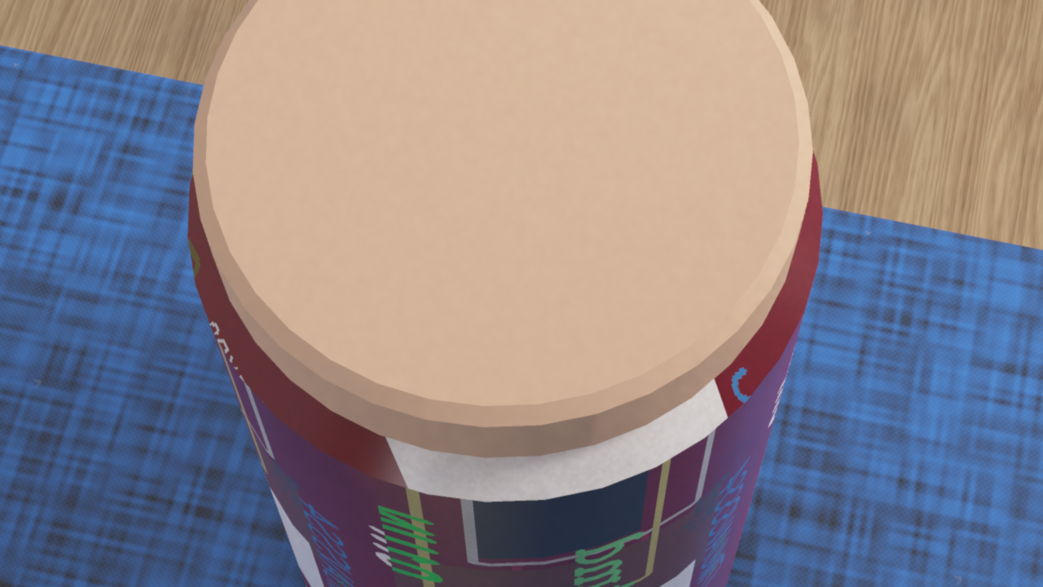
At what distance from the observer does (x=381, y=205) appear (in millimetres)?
263

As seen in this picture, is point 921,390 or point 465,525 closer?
point 465,525

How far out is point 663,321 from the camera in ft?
0.838

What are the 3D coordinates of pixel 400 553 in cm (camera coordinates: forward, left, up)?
(29.7, 1.8, -3.8)

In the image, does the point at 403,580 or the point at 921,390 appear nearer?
the point at 403,580

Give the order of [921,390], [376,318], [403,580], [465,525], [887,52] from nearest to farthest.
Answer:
[376,318]
[465,525]
[403,580]
[921,390]
[887,52]

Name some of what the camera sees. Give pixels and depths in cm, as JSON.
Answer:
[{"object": "jar", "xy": [507, 280], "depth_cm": 25.8}]

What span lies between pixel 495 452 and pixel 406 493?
17mm

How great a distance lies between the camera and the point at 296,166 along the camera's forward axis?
0.870ft

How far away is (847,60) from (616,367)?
3.790 ft

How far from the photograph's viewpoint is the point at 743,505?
13.33 inches

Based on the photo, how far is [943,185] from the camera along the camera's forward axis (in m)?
1.337

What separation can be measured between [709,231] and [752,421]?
3.8 centimetres

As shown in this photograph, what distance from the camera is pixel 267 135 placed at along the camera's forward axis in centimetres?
26.7

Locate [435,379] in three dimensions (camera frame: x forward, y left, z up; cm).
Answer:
(25.3, 1.1, -1.1)

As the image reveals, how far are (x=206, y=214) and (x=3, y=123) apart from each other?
19.5 cm

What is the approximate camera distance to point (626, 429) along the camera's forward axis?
0.859 ft

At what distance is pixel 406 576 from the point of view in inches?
12.10
